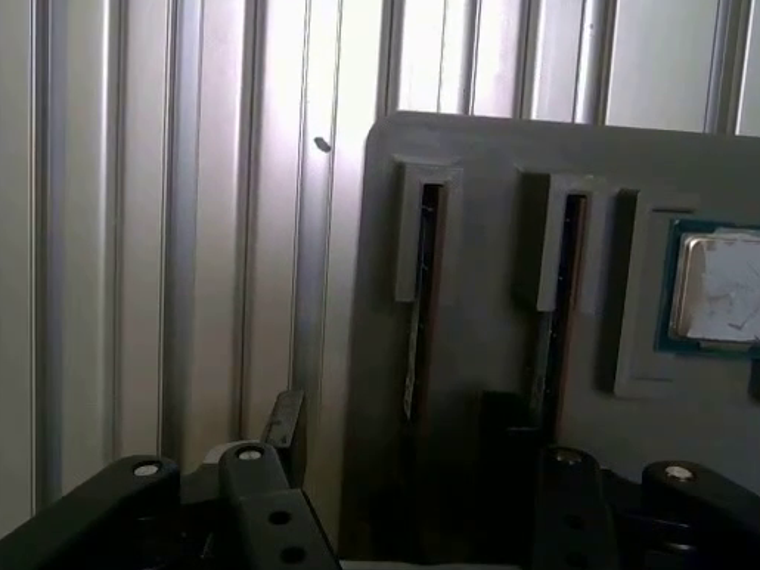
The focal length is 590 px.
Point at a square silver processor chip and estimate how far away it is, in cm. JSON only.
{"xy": [734, 272], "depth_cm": 15.4}
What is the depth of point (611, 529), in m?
0.082
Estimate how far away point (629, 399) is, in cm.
16.9
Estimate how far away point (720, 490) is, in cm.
9.4
